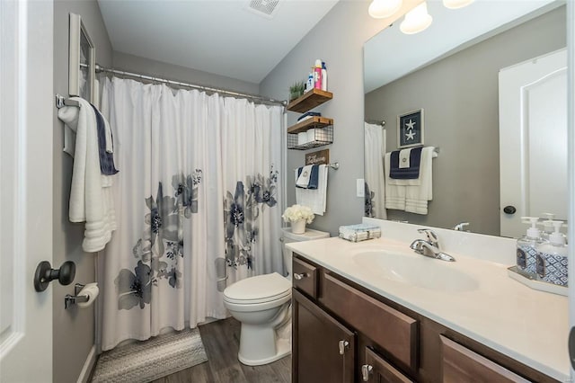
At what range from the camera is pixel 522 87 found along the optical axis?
2.71 ft

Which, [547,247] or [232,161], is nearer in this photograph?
[547,247]

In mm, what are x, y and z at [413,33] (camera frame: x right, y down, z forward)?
(657, -821, 1176)

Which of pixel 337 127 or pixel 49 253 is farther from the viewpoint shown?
pixel 337 127

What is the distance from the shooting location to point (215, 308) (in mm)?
1945

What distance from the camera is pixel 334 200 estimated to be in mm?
1676

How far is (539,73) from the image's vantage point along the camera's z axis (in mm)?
785

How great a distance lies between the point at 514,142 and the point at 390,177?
54 cm

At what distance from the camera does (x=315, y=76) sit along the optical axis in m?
1.65

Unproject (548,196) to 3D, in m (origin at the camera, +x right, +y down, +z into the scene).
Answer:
(0.88, 0.02, 0.76)

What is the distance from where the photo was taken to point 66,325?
1.06 meters

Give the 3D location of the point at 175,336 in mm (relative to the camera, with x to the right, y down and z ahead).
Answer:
(-868, 1126, 1752)

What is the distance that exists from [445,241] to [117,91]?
2237 millimetres

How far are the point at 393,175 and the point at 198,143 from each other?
1.49m

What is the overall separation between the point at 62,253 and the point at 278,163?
1.65 metres

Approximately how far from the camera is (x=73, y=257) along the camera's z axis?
1.11 m

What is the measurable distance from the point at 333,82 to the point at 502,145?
43.8 inches

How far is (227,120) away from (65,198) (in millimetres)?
1278

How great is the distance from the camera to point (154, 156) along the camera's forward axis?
67.5 inches

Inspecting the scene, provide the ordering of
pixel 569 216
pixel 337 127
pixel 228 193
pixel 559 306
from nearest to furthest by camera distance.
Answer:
pixel 569 216
pixel 559 306
pixel 337 127
pixel 228 193

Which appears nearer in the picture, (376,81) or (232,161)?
(376,81)

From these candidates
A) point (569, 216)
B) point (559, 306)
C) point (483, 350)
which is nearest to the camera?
point (569, 216)

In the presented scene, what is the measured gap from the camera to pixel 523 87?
82cm
